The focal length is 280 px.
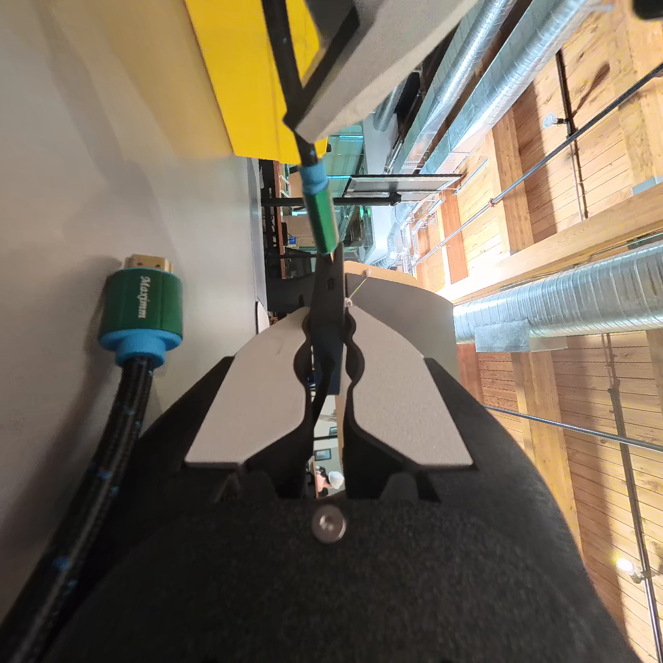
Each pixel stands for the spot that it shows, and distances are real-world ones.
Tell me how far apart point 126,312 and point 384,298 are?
42.0 centimetres

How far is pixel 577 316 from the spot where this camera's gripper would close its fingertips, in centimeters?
238.4

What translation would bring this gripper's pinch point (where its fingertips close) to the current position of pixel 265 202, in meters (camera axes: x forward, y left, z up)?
(0.667, 0.193, 0.365)

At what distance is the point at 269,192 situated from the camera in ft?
8.282

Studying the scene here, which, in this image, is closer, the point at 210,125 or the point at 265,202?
the point at 210,125

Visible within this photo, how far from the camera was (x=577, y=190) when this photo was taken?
254.8cm

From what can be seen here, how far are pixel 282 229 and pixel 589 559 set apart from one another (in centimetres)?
437.3

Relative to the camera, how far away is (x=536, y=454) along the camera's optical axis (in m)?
2.898

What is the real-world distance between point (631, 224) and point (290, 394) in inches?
104.76

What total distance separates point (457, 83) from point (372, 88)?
4.605 metres

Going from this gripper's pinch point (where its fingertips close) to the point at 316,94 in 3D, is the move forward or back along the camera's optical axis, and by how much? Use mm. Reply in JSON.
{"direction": "back", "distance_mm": 62}

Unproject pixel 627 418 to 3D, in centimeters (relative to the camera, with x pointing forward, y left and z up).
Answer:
(237.7, -252.8, -73.9)

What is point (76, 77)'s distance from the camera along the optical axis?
7.9cm

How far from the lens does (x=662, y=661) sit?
7.146 feet

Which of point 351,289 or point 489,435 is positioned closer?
point 489,435

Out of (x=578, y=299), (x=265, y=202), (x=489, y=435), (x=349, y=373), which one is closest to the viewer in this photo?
(x=489, y=435)

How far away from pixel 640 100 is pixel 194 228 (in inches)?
125.39

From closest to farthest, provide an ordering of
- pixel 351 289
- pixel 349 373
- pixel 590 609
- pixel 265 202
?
pixel 590 609 < pixel 349 373 < pixel 351 289 < pixel 265 202

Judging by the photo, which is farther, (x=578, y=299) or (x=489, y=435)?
(x=578, y=299)

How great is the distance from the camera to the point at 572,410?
111.89 inches

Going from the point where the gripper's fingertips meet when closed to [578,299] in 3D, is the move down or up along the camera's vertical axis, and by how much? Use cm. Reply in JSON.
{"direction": "up", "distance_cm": 20.4}

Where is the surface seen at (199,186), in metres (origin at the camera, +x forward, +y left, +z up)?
(0.185, 0.088, 0.096)

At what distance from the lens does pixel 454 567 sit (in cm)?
4.4

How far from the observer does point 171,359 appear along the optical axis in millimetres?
125

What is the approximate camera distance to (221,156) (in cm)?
25.4

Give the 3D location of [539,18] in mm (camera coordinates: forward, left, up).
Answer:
(2233, -1673, 2516)

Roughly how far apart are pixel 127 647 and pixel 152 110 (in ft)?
0.570
